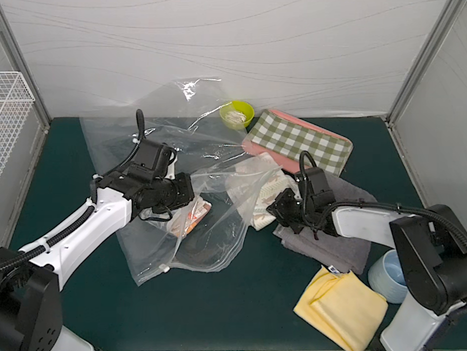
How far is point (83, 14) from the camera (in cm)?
98.5
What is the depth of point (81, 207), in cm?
55.6
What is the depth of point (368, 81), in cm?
117.0
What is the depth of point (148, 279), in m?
0.758
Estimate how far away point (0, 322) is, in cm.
44.8
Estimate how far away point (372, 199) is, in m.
0.991
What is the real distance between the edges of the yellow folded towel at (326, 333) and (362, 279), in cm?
16.0
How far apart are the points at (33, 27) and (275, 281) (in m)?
0.923
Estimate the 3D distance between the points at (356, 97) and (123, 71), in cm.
76.5
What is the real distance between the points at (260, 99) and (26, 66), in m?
0.731
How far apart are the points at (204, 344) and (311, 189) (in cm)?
41.2
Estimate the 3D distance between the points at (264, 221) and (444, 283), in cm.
48.2
